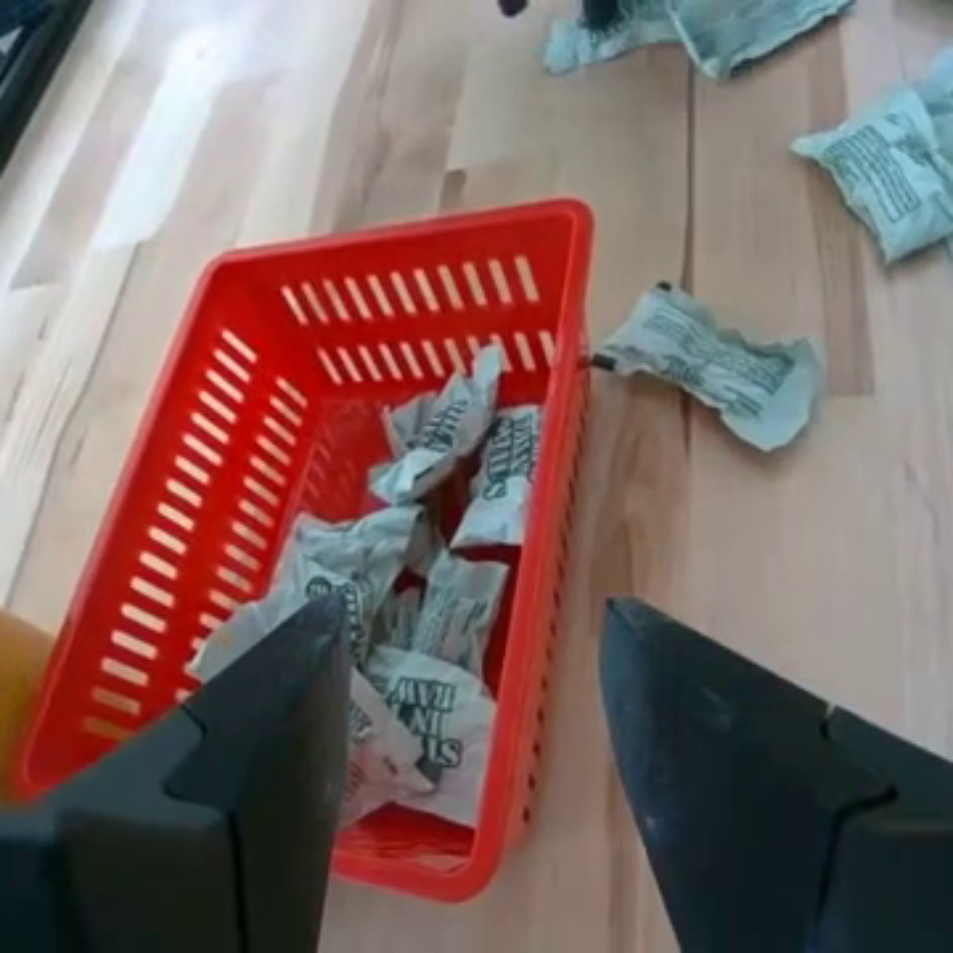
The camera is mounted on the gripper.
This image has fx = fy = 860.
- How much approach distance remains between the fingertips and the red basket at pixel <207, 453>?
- Looks like 12.9 cm.
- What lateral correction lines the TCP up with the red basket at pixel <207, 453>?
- 6.3 cm left or so.
